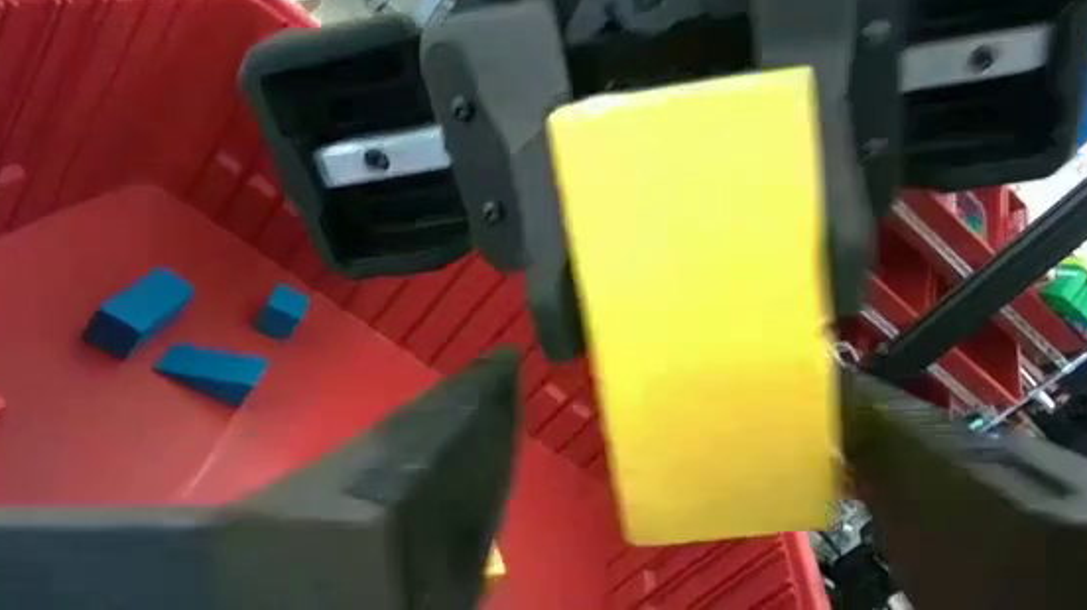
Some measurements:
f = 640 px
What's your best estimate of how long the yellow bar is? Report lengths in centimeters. Around 6.0 cm.
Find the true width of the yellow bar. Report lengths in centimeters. Around 3.2 cm.
